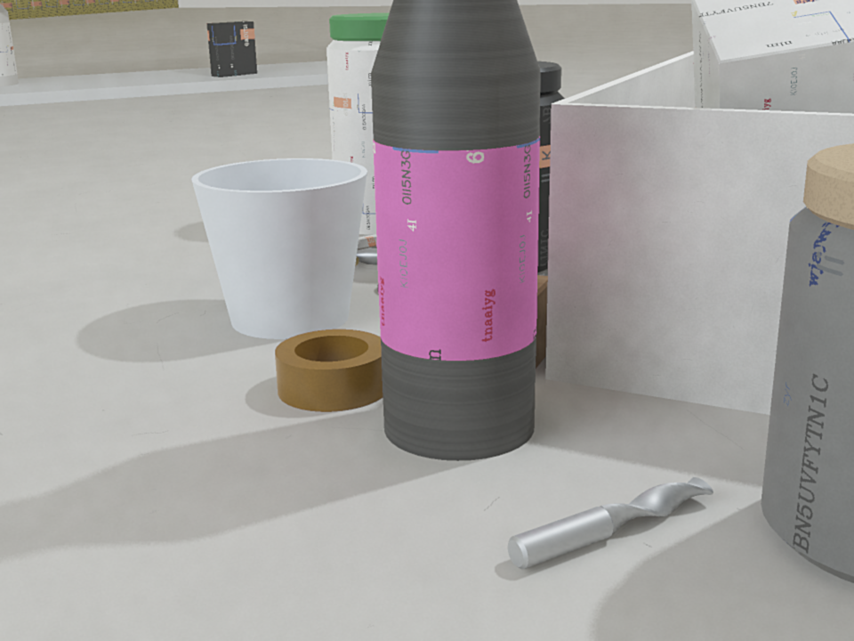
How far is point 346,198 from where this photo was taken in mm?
482

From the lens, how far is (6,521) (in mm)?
337

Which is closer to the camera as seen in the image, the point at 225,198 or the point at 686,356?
the point at 686,356

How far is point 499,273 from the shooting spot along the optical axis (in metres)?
0.351

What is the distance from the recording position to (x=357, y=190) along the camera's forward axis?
0.489 meters

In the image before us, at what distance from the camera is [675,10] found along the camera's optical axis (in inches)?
157.56

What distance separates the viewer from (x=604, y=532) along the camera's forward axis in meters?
0.313

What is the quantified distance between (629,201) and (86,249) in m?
0.409

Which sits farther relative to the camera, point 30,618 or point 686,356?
point 686,356

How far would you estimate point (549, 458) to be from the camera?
0.372 metres

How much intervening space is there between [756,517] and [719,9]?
211 mm

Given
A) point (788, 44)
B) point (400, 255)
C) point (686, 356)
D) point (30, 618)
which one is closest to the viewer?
point (30, 618)

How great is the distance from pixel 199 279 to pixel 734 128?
340mm

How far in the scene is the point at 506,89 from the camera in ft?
1.087

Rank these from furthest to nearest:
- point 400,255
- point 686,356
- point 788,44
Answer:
1. point 686,356
2. point 788,44
3. point 400,255

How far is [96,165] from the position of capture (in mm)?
970

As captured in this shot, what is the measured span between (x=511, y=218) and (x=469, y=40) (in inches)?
2.42

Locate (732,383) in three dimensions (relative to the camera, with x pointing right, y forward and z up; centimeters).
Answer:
(12.4, 40.6, -2.5)

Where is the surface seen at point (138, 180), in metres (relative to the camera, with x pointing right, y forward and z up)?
(-0.258, 0.894, 0.125)

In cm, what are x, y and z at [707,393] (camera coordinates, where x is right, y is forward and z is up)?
(11.6, 41.2, -3.0)

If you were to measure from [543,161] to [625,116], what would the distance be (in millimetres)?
178

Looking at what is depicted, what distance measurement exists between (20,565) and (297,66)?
1550 millimetres

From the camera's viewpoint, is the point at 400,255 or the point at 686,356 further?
the point at 686,356
